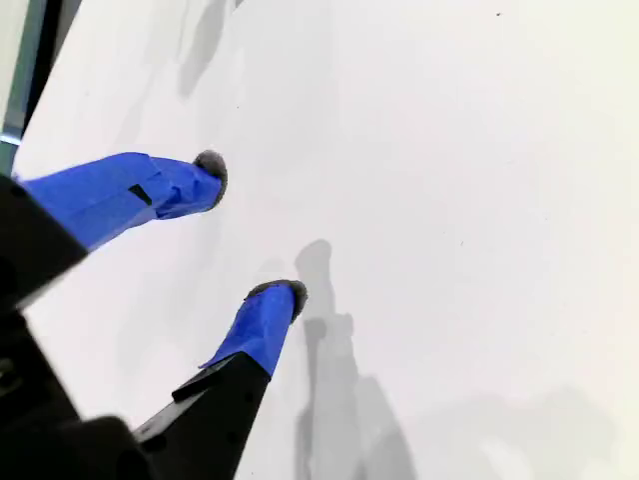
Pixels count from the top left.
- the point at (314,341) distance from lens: 6.5 in
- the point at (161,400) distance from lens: 9.1 in
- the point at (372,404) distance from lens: 5.6 in
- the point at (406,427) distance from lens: 5.2 in
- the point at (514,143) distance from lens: 4.7 in
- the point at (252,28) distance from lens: 9.0 in
